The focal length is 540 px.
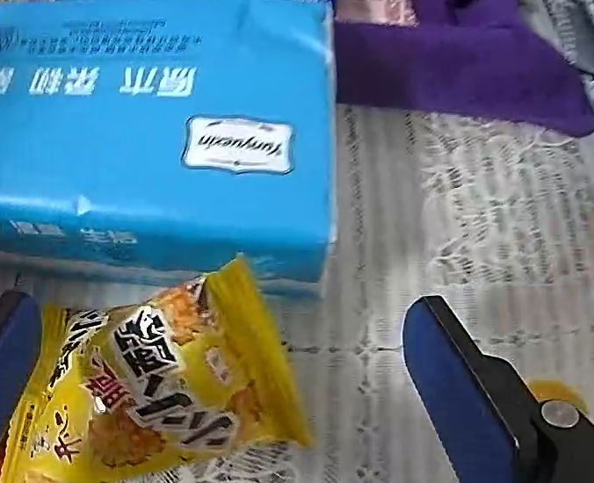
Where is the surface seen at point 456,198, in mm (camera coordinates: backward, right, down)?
(-197, 60, -14)

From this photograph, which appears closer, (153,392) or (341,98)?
(153,392)

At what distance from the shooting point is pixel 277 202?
130 millimetres

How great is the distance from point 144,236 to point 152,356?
0.103 feet

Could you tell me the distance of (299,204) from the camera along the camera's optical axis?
0.13 m

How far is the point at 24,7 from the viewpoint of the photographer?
0.15 metres

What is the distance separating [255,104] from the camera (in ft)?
0.46

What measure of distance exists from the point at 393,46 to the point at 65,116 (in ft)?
0.39

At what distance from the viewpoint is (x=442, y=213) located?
19.4 centimetres

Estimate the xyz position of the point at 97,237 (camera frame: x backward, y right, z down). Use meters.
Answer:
(-0.134, -0.051, 0.000)

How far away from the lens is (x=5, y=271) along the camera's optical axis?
174 millimetres

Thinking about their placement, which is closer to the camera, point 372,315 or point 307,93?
point 307,93

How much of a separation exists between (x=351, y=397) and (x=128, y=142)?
0.10 metres

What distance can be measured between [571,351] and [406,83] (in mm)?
119

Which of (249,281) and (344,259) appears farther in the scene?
(344,259)

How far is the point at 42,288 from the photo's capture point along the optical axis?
0.574ft

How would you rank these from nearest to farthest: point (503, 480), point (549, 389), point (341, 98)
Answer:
point (503, 480) → point (549, 389) → point (341, 98)

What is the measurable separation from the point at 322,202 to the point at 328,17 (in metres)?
0.07

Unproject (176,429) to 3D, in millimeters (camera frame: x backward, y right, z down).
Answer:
(-119, -27, 45)

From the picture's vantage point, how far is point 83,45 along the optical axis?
0.14m

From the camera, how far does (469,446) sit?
86 millimetres

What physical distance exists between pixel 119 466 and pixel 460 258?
0.13 m

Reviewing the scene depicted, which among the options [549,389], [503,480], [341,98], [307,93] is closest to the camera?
[503,480]
